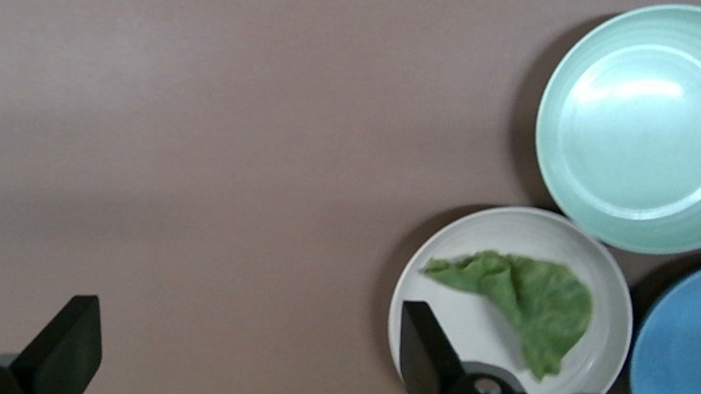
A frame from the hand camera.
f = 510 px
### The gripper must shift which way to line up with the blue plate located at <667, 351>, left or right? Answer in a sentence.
Aligning the TCP with the blue plate located at <667, 351> requires a shift to the right.

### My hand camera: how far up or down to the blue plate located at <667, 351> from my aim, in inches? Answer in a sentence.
From the hand camera's perspective, the blue plate located at <667, 351> is offset from the gripper centerline by 5.8 inches down.

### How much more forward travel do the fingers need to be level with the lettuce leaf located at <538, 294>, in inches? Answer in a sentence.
Along the gripper's pointing direction, the lettuce leaf located at <538, 294> lies ahead of the fingertips by 9.9 inches.

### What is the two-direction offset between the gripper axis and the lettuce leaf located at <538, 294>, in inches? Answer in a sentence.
The alignment correction needed for the lettuce leaf located at <538, 294> in the end effector's frame is 8.8 inches to the right and 3.8 inches down.

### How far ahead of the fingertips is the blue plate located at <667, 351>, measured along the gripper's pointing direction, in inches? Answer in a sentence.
Looking down the gripper's axis, the fingertips are behind the blue plate located at <667, 351> by 10.0 inches.

